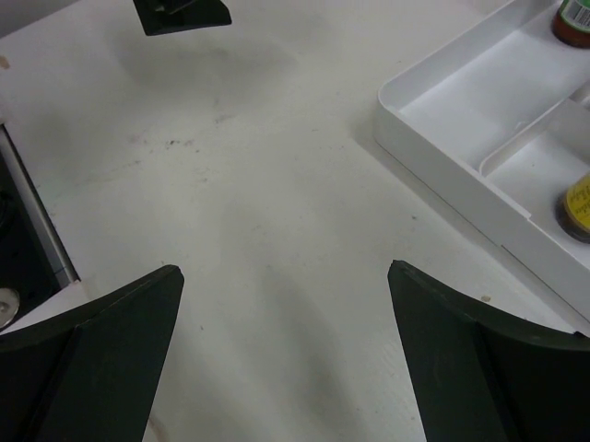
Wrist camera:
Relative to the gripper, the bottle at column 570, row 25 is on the right.
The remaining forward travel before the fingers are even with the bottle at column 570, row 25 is two hundred forty-nine millimetres.
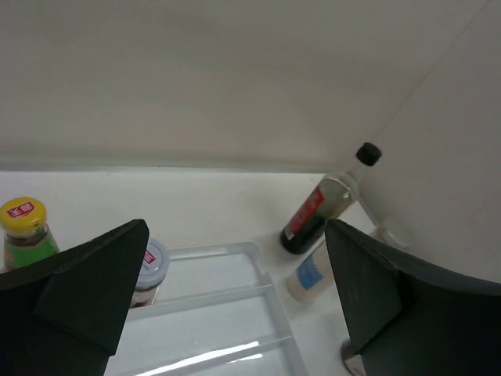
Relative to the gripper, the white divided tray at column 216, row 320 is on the left.
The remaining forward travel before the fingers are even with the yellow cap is sixty-three millimetres.
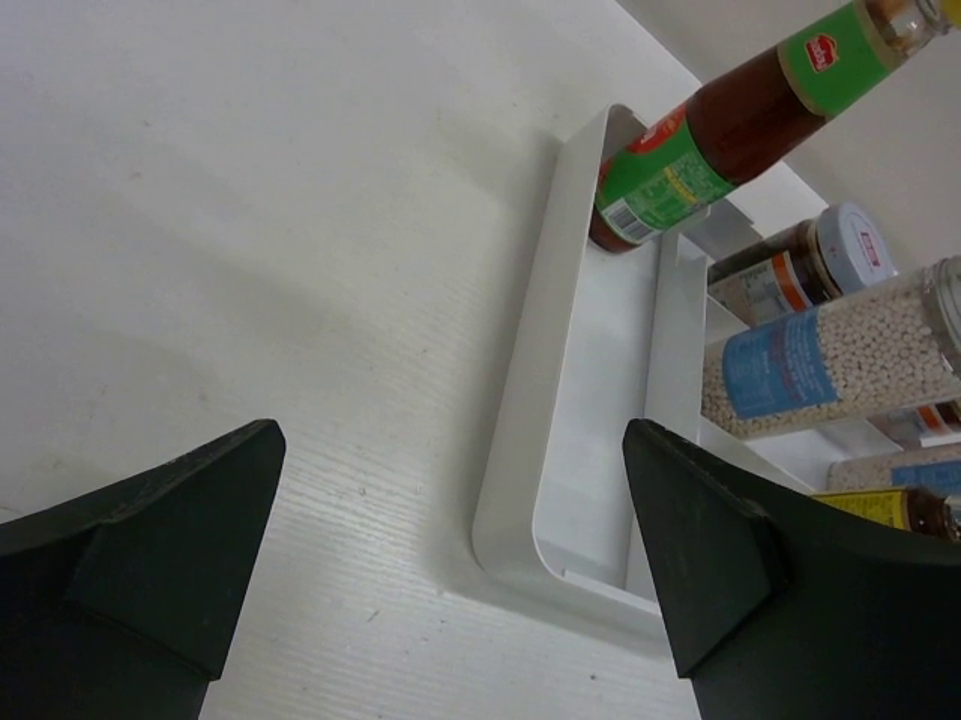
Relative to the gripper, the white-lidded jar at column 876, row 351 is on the right.
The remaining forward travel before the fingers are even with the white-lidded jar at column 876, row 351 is eighty-two millimetres.
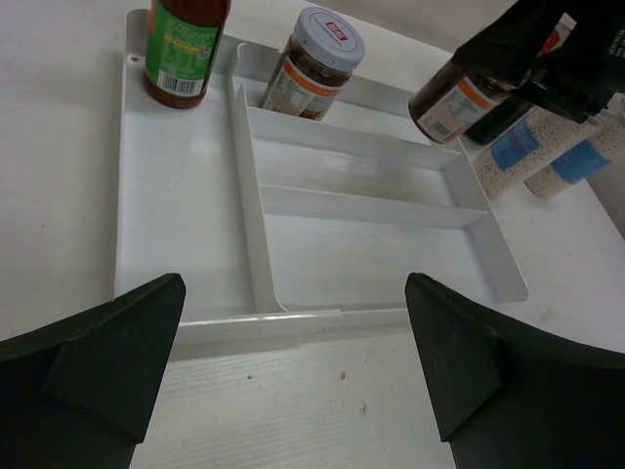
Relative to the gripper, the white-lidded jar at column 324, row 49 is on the right.
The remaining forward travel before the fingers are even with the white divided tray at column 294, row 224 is one hundred thirty-two millimetres.
